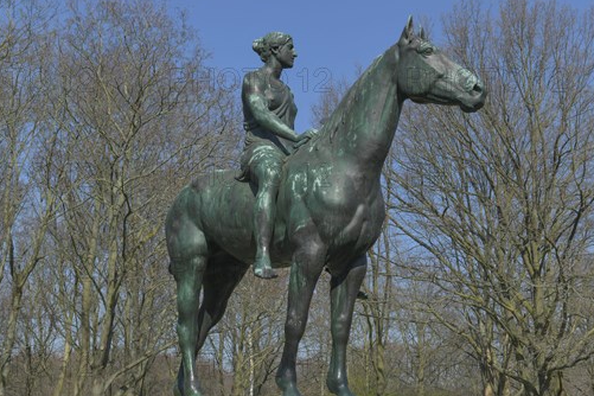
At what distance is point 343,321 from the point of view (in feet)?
21.6

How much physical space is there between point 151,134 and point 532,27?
10.2 metres

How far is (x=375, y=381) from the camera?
31825 mm

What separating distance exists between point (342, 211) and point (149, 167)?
1493 cm

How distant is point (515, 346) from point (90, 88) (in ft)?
40.2

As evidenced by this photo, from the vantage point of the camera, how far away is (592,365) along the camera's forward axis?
116 ft

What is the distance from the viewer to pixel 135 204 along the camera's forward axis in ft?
70.8

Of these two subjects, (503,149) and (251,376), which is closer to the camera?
(503,149)

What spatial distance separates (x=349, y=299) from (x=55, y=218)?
1875 centimetres

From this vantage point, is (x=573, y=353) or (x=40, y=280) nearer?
(x=573, y=353)

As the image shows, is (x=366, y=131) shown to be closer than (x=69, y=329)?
Yes

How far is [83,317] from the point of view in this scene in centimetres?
2220

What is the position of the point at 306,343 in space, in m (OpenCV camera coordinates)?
(0.42, 6.51, 37.12)

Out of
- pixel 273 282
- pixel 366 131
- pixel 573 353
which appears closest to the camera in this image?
pixel 366 131

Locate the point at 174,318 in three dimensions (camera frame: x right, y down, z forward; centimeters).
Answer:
(-379, 374, 2568)

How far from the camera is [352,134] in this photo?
21.5ft

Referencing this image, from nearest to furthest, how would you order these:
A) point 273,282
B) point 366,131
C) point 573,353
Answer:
1. point 366,131
2. point 573,353
3. point 273,282

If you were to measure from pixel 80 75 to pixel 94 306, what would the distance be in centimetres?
955

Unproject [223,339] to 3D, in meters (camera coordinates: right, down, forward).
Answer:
(-3.04, 5.86, 34.24)

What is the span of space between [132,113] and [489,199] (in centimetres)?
963

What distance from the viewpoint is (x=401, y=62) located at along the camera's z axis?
21.5 ft

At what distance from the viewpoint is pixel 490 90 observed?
21.6m

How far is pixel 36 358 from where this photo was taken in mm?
42728
